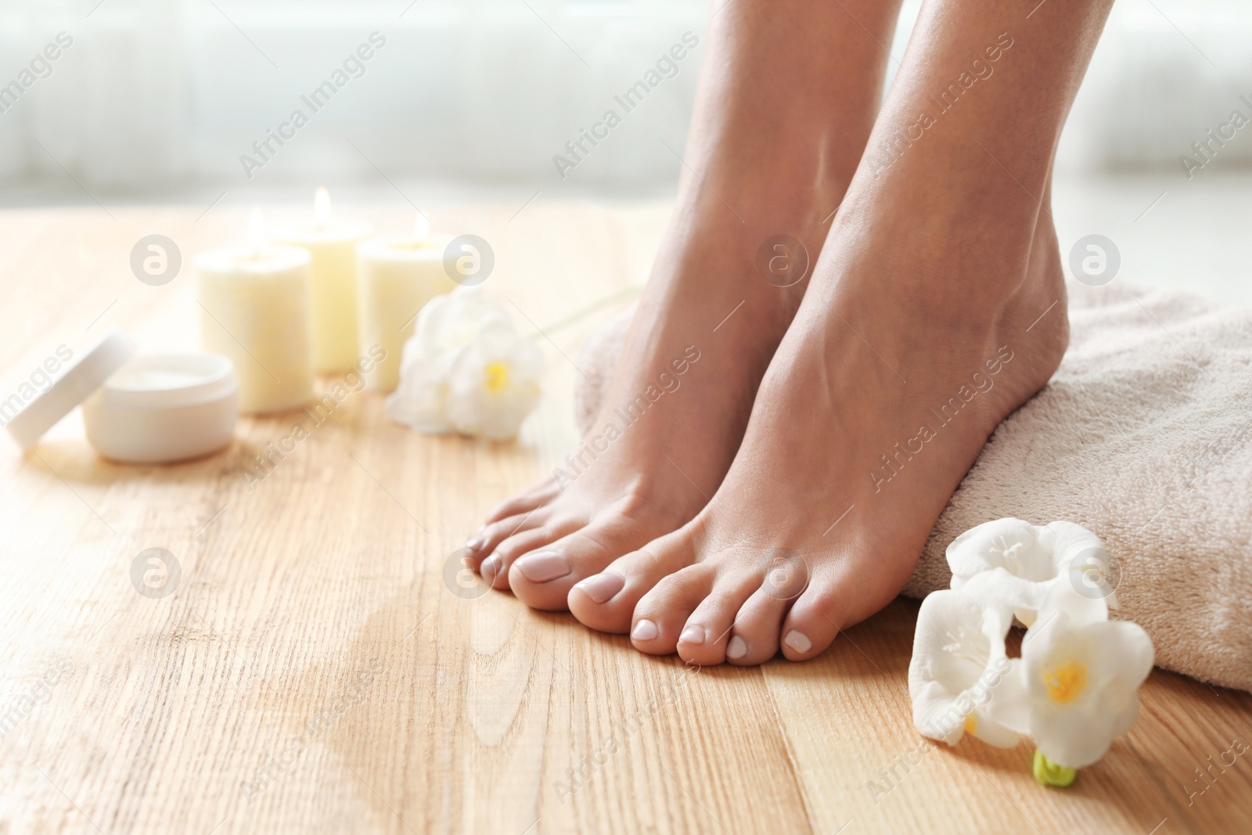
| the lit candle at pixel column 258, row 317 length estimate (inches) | 3.7 |
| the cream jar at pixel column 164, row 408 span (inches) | 2.6 |
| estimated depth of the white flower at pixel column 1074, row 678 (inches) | 19.5 |
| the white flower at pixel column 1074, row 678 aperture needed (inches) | 1.9 |
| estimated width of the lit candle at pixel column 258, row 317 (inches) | 2.0 |
